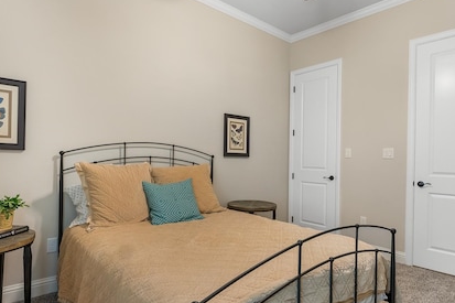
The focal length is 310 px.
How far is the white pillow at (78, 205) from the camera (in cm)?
235.7
